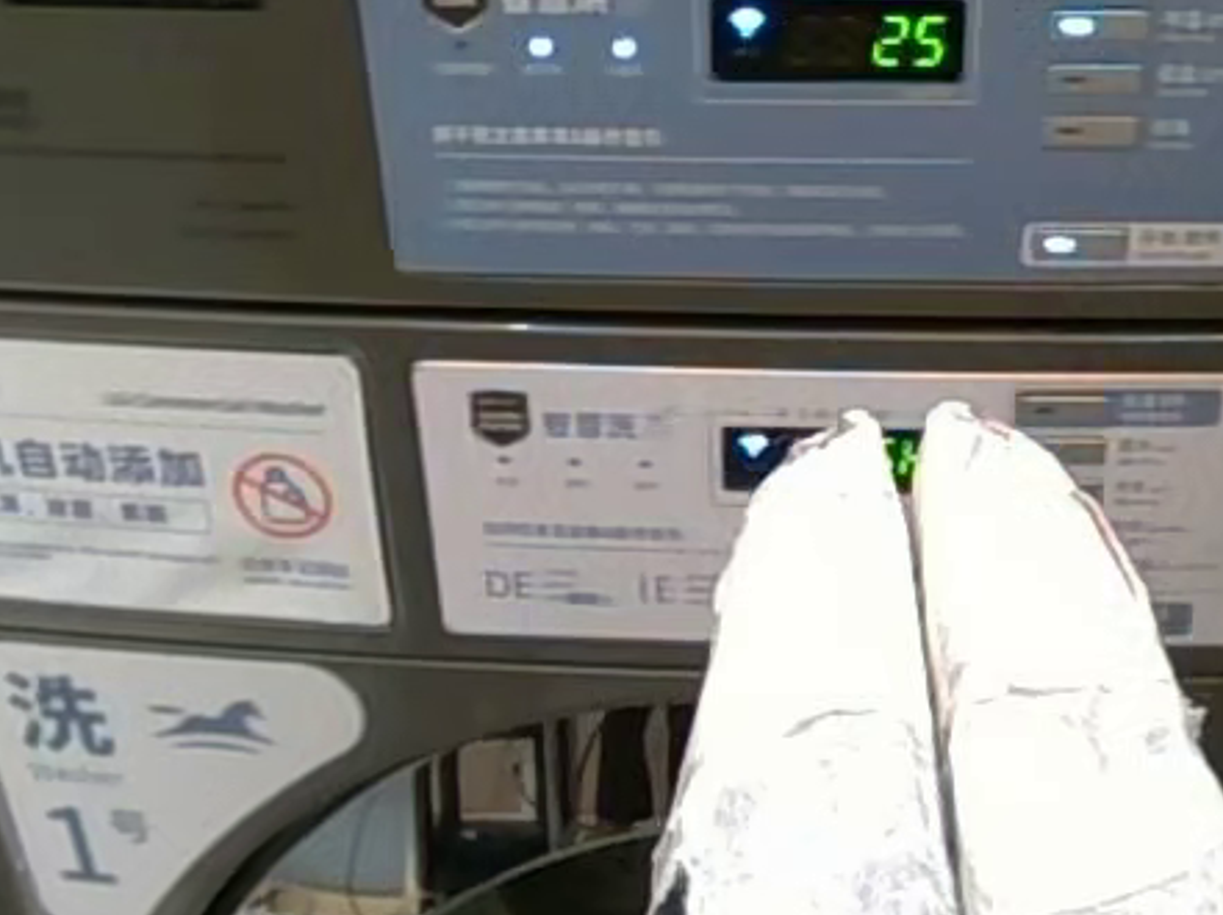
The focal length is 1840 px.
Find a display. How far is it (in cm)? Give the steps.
Pixel: (836, 37)
Opposite edges: (711, 40), (963, 40)
Span in the image = 963 − 711 = 252 px
True span ≈ 6.9 cm
Depth = focal length × true span ÷ span in the image = 1840 × 6.9 ÷ 252 = 50.4 cm
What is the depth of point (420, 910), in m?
0.713
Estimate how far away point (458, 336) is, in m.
0.562
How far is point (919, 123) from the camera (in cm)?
51.3
